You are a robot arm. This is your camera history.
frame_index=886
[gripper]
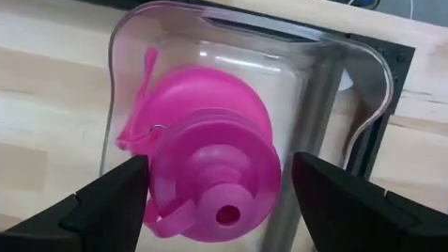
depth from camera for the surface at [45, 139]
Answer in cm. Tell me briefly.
27.2 cm or so.
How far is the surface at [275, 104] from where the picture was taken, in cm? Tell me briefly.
29.6 cm or so.
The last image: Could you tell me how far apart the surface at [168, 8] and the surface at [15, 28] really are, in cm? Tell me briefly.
17.0 cm
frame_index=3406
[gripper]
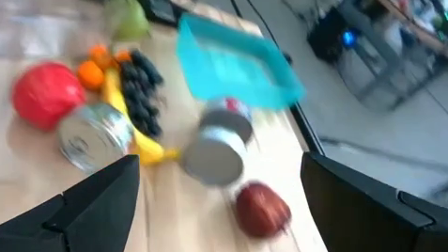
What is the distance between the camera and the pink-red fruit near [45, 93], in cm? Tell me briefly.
Depth: 32.0 cm.
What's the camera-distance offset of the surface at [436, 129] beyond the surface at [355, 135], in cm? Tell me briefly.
117.0 cm, approximately.
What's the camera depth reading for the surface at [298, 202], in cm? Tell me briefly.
Maybe 52.4 cm.
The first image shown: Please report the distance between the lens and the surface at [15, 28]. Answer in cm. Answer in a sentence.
It's roughly 24.7 cm from the lens.
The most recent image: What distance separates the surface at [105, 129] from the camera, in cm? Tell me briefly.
Roughly 31.2 cm from the viewpoint.
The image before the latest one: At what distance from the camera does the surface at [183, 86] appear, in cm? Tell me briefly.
Somewhere near 14.4 cm.
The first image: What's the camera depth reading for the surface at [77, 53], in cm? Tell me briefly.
Looks like 25.9 cm.
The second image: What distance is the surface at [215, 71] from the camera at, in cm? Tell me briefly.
Depth: 65.7 cm.
